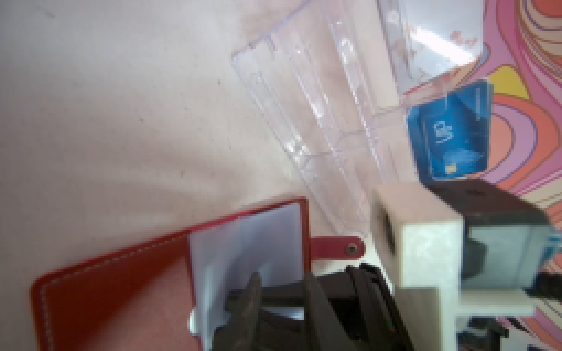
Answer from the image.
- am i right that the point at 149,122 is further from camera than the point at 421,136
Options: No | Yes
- No
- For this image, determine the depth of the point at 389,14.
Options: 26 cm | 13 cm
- 13 cm
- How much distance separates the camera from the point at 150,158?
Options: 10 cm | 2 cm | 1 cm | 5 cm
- 10 cm
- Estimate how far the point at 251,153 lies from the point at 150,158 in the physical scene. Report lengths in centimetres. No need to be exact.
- 6 cm.
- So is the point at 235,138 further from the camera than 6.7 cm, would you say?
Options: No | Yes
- Yes
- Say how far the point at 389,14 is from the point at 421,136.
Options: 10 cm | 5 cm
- 10 cm
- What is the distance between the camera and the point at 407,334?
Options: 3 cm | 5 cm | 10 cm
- 10 cm
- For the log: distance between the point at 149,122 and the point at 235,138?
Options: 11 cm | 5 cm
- 5 cm
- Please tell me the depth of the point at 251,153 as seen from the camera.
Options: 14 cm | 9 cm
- 14 cm
